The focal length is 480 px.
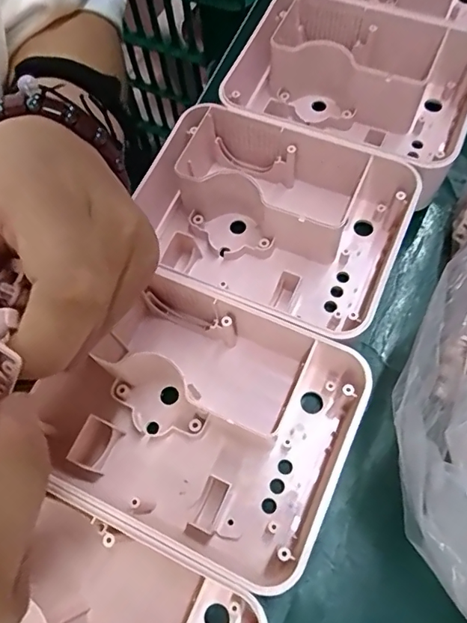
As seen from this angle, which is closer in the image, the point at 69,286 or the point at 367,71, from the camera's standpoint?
the point at 69,286

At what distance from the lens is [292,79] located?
1.029 ft

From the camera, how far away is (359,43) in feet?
0.934

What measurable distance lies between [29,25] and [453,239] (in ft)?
0.832

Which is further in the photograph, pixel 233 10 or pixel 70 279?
pixel 233 10

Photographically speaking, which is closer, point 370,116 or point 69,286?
point 69,286

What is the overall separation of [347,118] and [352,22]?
0.182ft

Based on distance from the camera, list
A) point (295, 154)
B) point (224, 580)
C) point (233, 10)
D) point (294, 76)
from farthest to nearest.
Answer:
point (233, 10), point (294, 76), point (295, 154), point (224, 580)

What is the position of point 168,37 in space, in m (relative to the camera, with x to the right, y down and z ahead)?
(-0.060, -0.250, 0.439)

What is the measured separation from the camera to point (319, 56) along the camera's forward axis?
0.921 feet

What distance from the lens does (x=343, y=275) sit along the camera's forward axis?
0.251m

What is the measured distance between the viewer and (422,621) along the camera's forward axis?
0.660 feet

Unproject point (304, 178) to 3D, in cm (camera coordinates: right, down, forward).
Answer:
(4.0, -7.4, 26.9)

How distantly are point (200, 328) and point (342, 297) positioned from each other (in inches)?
2.91

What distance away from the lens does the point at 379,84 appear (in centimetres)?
26.0

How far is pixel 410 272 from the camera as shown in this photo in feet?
0.845

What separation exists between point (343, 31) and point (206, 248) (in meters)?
0.156

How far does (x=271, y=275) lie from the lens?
26.4cm

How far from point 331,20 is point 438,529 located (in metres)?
0.276

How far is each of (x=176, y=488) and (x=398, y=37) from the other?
0.266 meters

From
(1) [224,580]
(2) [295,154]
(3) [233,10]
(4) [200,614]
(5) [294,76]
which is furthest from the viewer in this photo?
(3) [233,10]

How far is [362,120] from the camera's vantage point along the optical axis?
28.4 cm

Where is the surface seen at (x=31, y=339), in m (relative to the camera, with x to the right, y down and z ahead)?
(-0.048, 0.007, 0.115)
